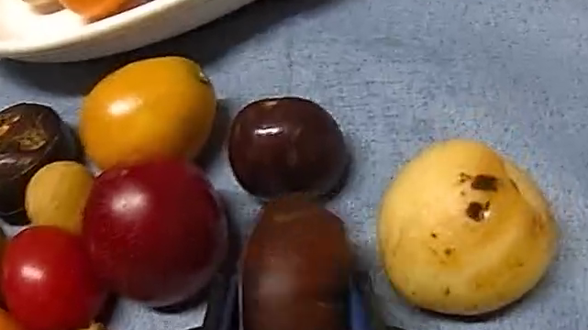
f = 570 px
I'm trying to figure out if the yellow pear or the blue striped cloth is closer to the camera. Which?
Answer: the yellow pear
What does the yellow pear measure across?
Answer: 3.7 cm
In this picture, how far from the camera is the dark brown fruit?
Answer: 10.6 cm
